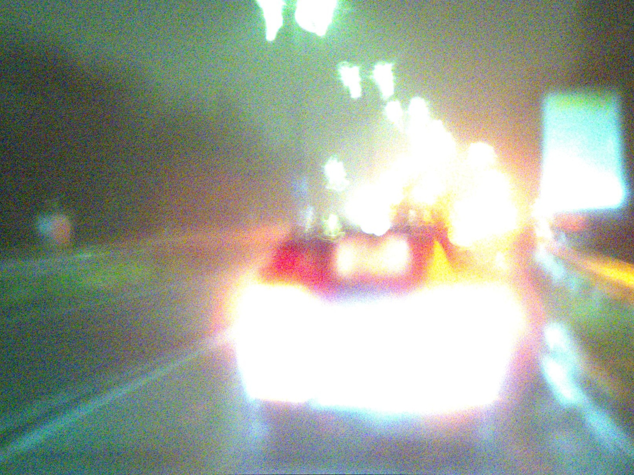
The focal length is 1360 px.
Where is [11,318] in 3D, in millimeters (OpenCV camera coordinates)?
(-4567, 1195, 20306)

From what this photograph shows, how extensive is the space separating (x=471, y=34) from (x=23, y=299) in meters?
20.2

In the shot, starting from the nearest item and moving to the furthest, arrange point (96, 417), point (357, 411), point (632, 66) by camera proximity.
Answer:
point (357, 411)
point (96, 417)
point (632, 66)

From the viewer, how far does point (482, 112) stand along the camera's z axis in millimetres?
40221

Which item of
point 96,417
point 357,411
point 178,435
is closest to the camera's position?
point 357,411

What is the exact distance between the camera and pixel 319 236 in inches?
342

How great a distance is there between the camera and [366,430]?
8.00 m

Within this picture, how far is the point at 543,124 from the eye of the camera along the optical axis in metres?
40.0

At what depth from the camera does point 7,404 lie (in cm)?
1110

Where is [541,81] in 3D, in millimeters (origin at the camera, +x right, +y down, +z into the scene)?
(6615, -4552, 39895)

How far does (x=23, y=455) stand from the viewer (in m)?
8.84

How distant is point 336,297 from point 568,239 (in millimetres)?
32698

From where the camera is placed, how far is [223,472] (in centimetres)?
808

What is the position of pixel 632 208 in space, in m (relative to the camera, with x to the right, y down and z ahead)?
(9.20, -0.84, 39.61)

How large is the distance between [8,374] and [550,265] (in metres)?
28.6

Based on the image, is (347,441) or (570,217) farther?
(570,217)

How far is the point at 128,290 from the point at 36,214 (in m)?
36.8

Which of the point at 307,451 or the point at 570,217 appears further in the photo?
the point at 570,217

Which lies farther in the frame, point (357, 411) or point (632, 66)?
point (632, 66)

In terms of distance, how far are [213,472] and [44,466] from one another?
3.87 feet

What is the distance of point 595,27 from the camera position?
1552 inches

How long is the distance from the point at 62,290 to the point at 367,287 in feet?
59.6

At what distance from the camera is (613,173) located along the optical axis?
39654mm
